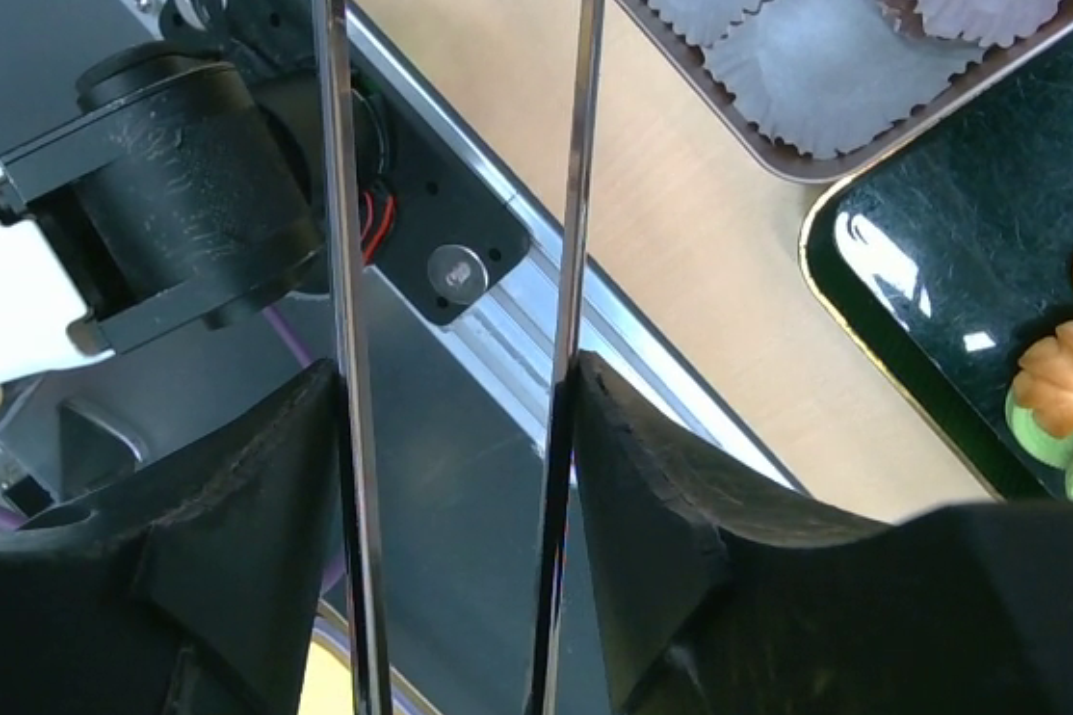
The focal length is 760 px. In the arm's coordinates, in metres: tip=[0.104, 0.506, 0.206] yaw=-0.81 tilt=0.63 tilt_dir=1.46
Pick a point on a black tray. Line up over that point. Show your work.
Black tray: pixel (941, 251)
Spot straight below the gripper: (661, 160)
Gap right in the image ≈ 0.099 m
Gap up in the image ≈ -0.021 m
Image right, in the arm's axes = (cos(yaw), sin(yaw)) = (cos(-0.81), sin(-0.81)) = (0.689, -0.724)
Image up, in the arm's axes = (-sin(yaw), cos(yaw)) = (0.724, 0.689)
Move = gap right × image right + gap up × image up = 0.099 × (0.689, -0.724) + (-0.021) × (0.724, 0.689) = (0.053, -0.086) m
New position = tip + move = (0.104, 0.506) + (0.053, -0.086) = (0.157, 0.420) m
Length of the move = √(0.053² + (-0.086)²) = 0.101 m
Already lined up (within 0.02 m)? 0.101 ≥ 0.02, so no
